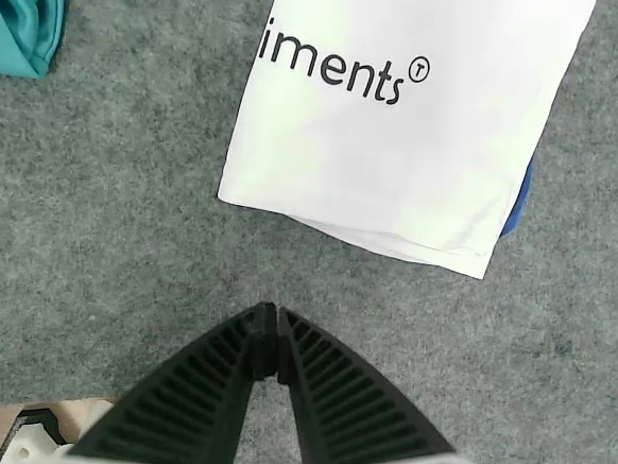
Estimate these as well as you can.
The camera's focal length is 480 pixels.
Need the closer of the spot at column 508, row 288 and the spot at column 254, row 53 to the camera. Answer: The spot at column 254, row 53
How far off is the white shirt at column 405, row 124 from the spot at column 150, row 240? In centimeters, please. Answer: 14.0 centimetres
What's the depth to the white shirt at column 405, row 124? In centimeters, please. Answer: 23.1 centimetres
Would you say the spot at column 268, row 387 or the spot at column 360, row 150 is farther from the camera? Answer: The spot at column 268, row 387
Estimate how far from the lens the spot at column 150, row 240 is. In centimeters, please. Answer: 24.6 centimetres
Give me the depth of the spot at column 157, row 100. In centimeters, please. Answer: 23.9 centimetres
